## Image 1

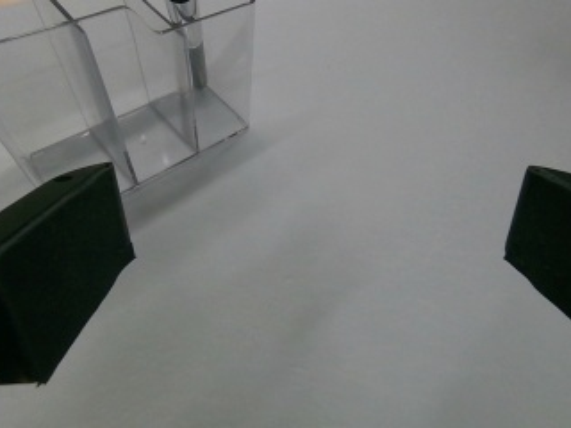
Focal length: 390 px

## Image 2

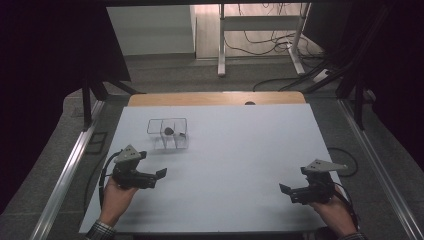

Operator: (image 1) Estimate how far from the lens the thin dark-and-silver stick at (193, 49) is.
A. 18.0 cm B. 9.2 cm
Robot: A. 18.0 cm
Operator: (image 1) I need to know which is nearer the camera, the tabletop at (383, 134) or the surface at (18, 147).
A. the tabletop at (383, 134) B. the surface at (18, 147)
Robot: B. the surface at (18, 147)
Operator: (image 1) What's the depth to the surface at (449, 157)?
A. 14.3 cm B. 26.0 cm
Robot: B. 26.0 cm
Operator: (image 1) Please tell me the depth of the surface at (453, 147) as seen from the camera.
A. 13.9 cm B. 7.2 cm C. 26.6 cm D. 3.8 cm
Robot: C. 26.6 cm
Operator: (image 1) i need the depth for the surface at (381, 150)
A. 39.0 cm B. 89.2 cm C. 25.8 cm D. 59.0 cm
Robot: C. 25.8 cm
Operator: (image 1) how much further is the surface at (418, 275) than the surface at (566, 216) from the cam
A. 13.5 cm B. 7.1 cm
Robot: A. 13.5 cm
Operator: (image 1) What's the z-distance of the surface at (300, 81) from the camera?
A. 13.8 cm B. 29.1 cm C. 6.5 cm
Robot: B. 29.1 cm
